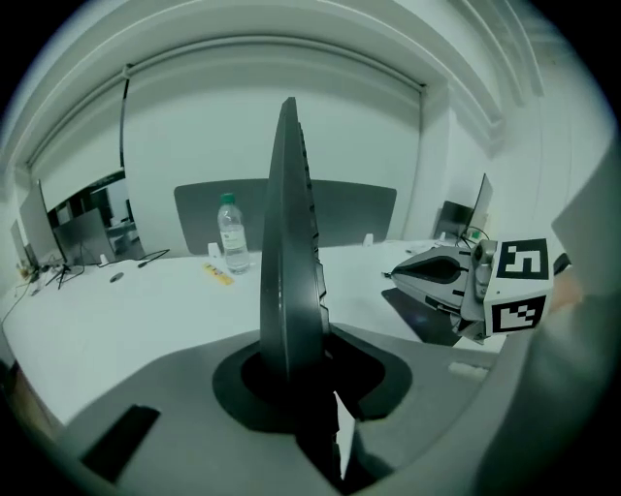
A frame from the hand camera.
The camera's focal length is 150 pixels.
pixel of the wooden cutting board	Not found.
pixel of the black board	(289, 243)
